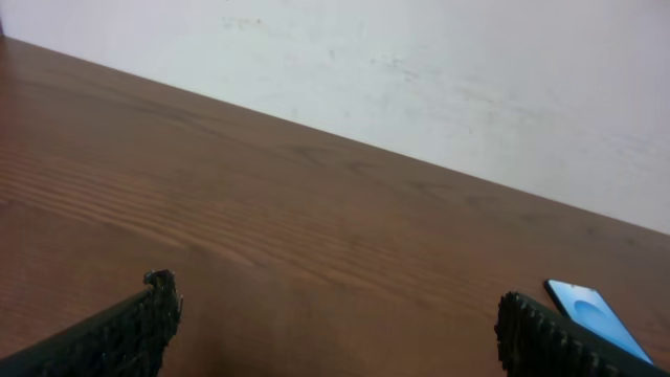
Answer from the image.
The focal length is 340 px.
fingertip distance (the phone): 43.3 cm
